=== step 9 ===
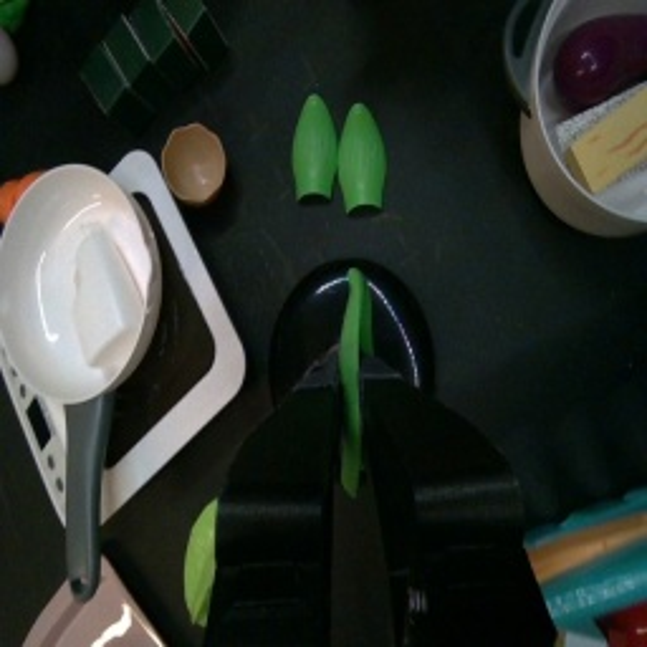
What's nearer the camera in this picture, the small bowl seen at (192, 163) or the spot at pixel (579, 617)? The spot at pixel (579, 617)
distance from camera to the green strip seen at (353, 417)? 0.121 m
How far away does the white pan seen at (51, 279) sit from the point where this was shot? 0.285 m
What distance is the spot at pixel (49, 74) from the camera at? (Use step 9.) 0.360 m
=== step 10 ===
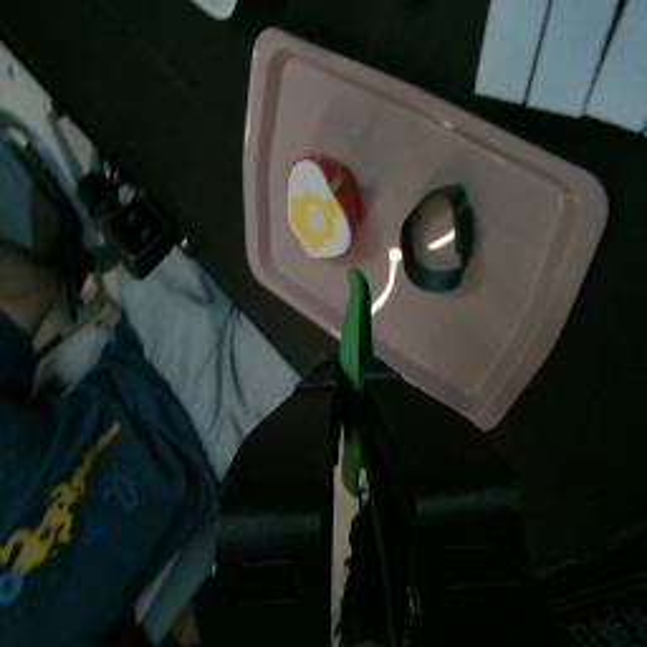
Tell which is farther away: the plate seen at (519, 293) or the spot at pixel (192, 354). The spot at pixel (192, 354)
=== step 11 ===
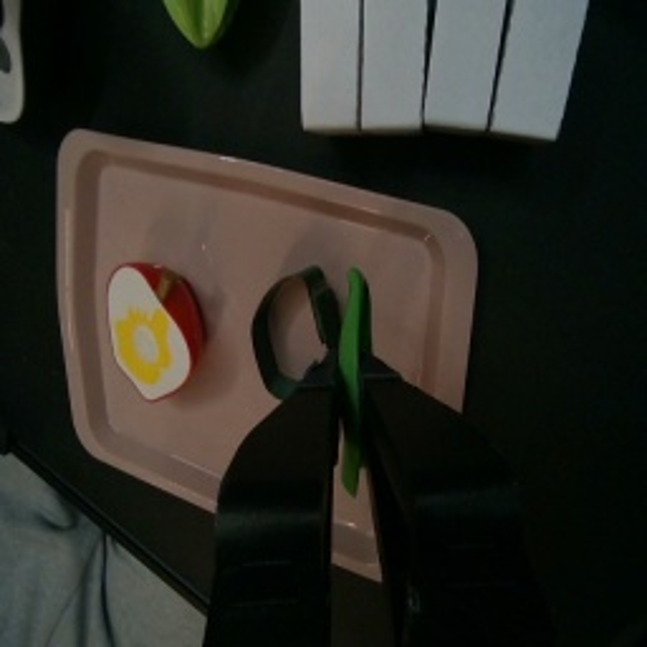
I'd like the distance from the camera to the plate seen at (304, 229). 0.202 m
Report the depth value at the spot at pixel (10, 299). 0.282 m
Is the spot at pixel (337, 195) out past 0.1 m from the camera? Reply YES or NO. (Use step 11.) YES
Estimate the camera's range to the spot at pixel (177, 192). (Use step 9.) 0.286 m
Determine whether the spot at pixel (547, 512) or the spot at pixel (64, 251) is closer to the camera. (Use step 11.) The spot at pixel (547, 512)
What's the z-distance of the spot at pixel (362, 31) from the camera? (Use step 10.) 0.234 m
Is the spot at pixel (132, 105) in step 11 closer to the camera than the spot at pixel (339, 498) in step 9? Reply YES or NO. YES
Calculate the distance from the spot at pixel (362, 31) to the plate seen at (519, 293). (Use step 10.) 0.150 m
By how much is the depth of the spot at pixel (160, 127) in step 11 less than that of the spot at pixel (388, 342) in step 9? 0.051 m
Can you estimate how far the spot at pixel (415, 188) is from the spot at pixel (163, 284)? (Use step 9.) 0.185 m
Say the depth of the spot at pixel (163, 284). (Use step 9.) 0.278 m
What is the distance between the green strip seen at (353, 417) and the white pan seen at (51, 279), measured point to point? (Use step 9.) 0.267 m
